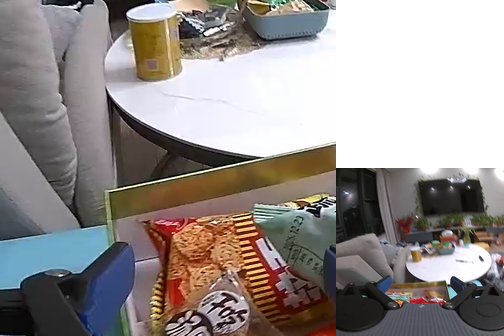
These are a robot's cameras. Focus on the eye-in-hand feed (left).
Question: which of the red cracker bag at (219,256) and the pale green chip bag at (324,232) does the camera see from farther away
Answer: The red cracker bag.

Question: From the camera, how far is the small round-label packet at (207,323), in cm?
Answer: Depth: 21.4 centimeters.

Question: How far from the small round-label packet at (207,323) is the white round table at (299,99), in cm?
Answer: They're about 51.9 centimeters apart.

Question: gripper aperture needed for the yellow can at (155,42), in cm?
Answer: Maybe 8.1 centimeters.

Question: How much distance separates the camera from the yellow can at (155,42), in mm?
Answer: Depth: 734 millimeters.

